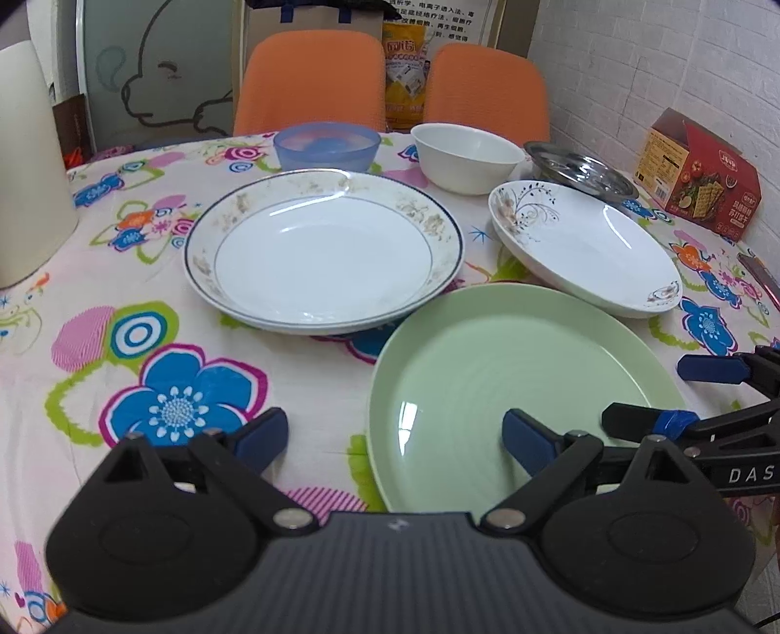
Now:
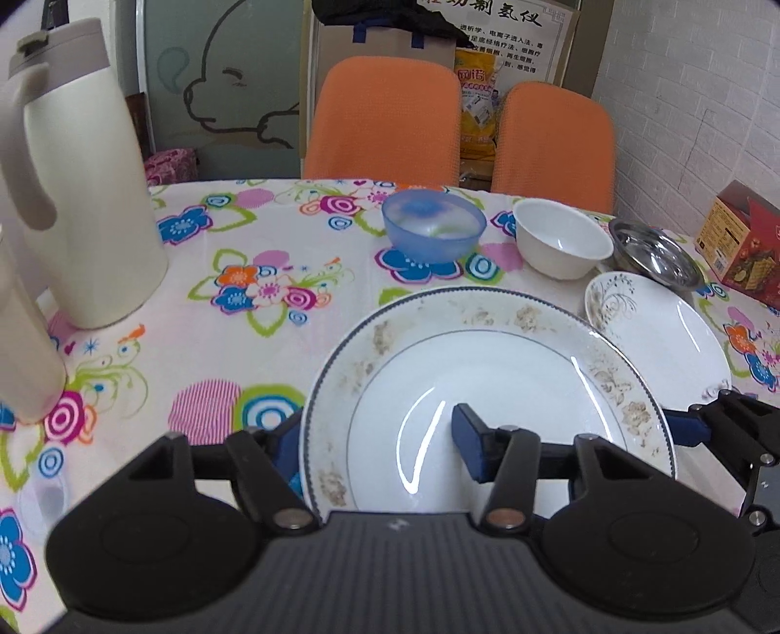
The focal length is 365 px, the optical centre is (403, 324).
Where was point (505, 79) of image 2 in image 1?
[435, 48]
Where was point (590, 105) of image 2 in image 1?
[519, 61]
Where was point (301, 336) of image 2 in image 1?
[179, 257]
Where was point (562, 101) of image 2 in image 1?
[490, 60]
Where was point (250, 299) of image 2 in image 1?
[143, 236]
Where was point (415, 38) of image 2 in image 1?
[342, 14]
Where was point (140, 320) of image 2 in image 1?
[46, 270]
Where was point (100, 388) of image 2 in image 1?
[5, 333]
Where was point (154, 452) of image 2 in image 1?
on the gripper
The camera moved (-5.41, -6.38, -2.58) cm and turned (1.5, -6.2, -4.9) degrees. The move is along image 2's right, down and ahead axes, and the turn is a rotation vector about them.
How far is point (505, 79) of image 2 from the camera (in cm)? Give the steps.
Same point in image 1: (435, 48)
Lens distortion: too large to triangulate
Estimated depth ≈ 110.2 cm
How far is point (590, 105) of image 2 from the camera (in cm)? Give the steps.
Same point in image 1: (519, 61)
Lens distortion: too large to triangulate
Estimated depth ≈ 78.3 cm
